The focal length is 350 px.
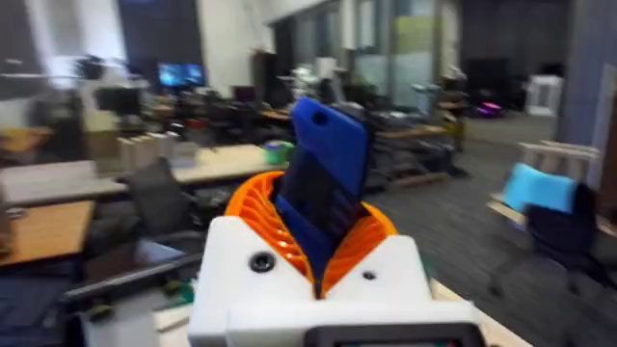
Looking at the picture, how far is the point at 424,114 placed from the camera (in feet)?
16.26

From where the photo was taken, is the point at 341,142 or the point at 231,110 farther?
the point at 231,110

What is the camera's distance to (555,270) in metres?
2.63

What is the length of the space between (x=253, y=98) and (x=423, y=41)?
10.544 ft

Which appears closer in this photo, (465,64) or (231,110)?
(231,110)

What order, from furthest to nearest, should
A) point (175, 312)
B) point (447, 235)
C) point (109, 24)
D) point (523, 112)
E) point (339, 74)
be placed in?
1. point (523, 112)
2. point (109, 24)
3. point (339, 74)
4. point (447, 235)
5. point (175, 312)

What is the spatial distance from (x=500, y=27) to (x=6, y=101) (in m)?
7.64

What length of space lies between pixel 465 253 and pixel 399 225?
0.75m

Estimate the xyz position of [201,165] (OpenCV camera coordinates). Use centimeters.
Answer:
(-78.7, -2.1, 248.3)

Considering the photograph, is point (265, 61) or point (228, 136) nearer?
point (228, 136)

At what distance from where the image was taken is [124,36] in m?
5.66

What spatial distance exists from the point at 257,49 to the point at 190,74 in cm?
139.0

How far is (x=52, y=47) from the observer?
5295 mm

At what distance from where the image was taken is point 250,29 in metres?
6.65

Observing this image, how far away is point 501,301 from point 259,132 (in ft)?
13.43

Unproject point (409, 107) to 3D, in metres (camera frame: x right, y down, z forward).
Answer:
(1.721, -1.089, 6.303)

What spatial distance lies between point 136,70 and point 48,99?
131.6 cm

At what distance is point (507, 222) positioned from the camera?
354.7 centimetres

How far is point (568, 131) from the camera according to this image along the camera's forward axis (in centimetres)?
344.8

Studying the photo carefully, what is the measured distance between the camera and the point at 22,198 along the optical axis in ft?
5.83

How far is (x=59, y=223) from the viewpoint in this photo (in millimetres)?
1444

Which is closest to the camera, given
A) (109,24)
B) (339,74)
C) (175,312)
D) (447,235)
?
(175,312)

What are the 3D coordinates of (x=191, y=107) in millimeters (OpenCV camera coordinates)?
(-2024, -1016, 5878)
